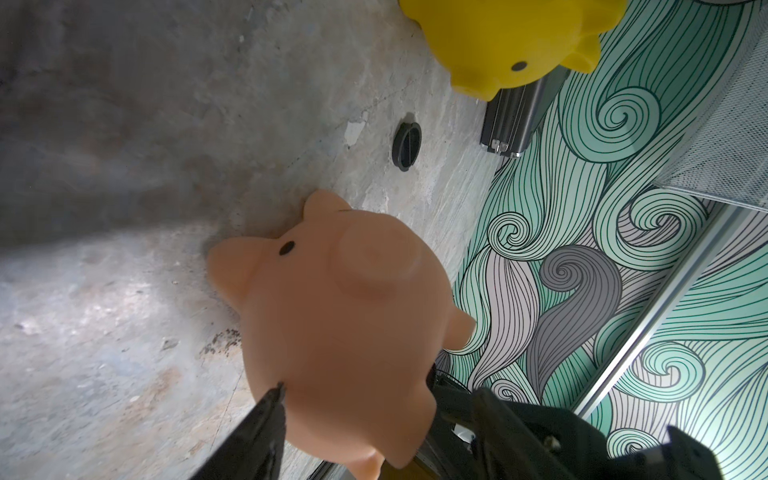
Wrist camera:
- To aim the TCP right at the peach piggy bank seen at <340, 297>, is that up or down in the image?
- up
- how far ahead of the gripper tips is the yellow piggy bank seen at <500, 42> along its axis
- roughly 10.6 centimeters
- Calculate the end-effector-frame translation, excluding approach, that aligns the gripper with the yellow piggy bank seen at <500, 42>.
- 6.3 centimeters right; 11.3 centimeters up
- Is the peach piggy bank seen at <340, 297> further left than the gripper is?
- yes
